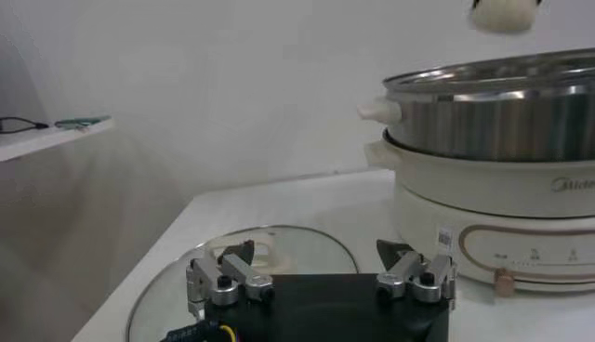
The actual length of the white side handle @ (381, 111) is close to 5 centimetres.
